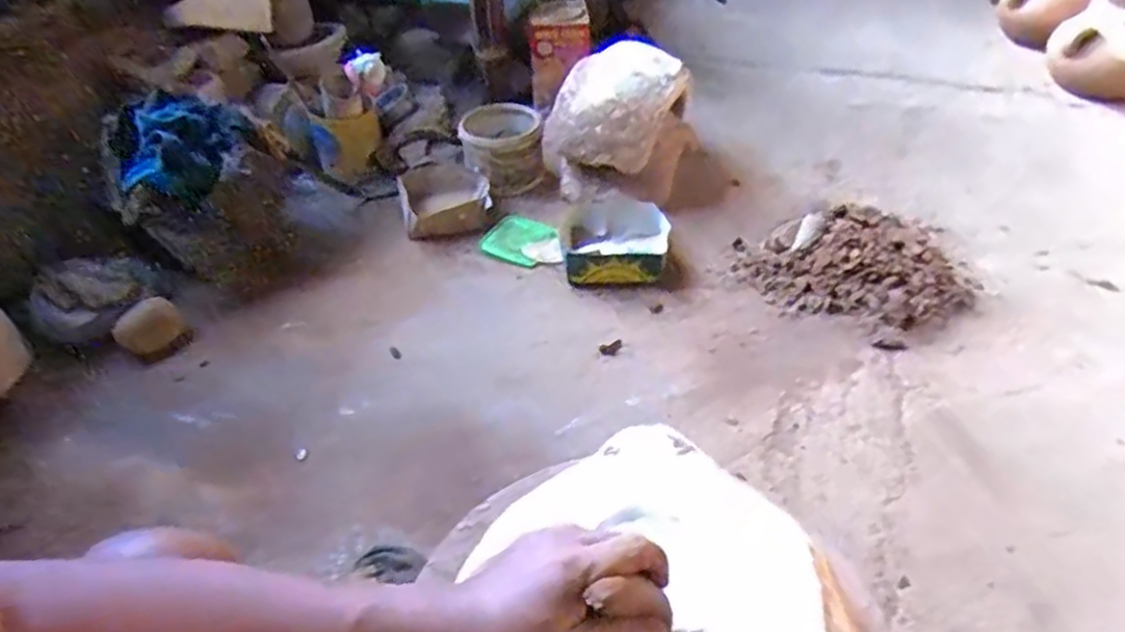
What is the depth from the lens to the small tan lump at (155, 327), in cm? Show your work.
Edges: (122, 347), (175, 305)
Physical size across the view ≈ 12.1 cm
Apparent size = √((175 − 122)² + (347 − 305)²) = 68 px
Focal length ≈ 720 px
Distance from the camera = focal length × physical size ÷ apparent size = 720 × 12.1 ÷ 68 = 128.1 cm
